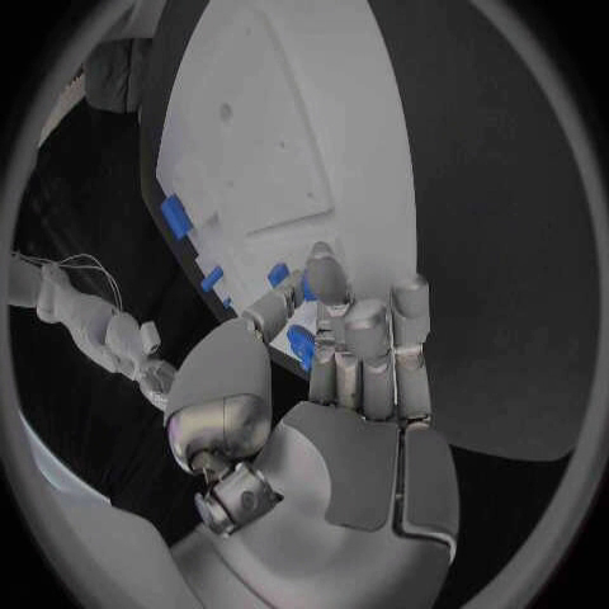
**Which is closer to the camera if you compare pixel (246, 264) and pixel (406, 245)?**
pixel (406, 245)

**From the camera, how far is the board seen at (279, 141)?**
85 millimetres

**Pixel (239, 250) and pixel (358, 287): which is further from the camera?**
pixel (239, 250)

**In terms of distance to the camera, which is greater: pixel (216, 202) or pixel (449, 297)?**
pixel (216, 202)

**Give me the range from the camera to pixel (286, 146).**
86 millimetres

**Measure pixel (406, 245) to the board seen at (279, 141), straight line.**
92 millimetres

